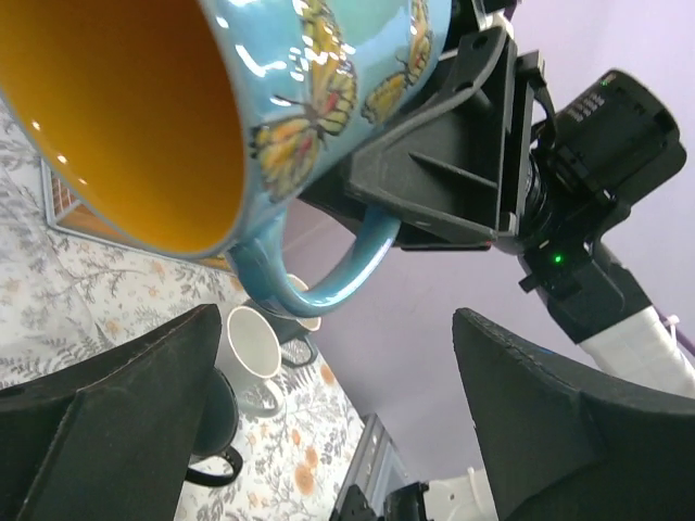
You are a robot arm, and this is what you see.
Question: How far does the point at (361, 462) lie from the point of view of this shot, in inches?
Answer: The z-distance from the camera to the point at (361, 462) is 28.0 inches.

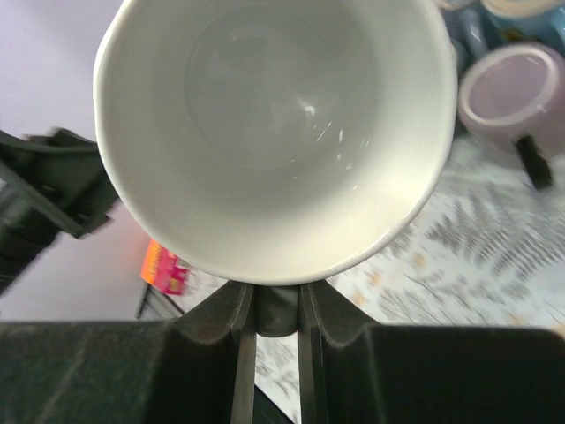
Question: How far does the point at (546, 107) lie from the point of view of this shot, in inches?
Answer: The z-distance from the camera to the point at (546, 107) is 10.6 inches.

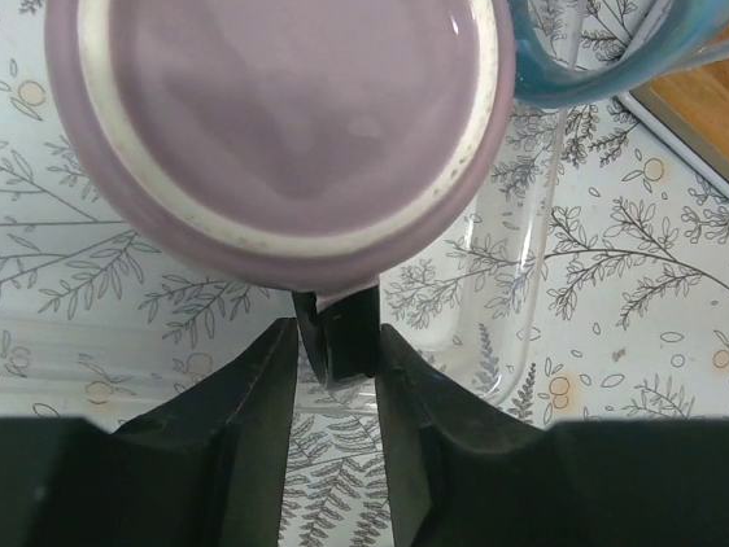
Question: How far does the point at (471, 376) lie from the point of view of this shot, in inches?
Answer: The z-distance from the camera to the point at (471, 376) is 7.8 inches.

